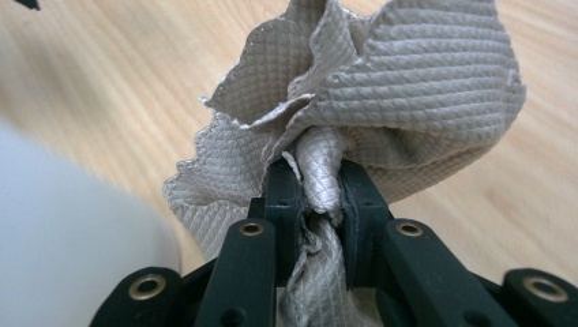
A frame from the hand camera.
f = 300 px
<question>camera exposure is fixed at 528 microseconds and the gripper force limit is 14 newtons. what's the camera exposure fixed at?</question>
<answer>it's fixed at 528 microseconds.</answer>
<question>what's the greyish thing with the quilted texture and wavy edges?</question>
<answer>a piece of cloth</answer>
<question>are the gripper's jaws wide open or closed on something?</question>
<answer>closed on something</answer>
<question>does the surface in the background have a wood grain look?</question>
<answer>yes, it has a light wood grain look.</answer>
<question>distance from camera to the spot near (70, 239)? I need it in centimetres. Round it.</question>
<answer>17 centimetres</answer>
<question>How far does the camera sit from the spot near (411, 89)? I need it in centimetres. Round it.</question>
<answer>7 centimetres</answer>
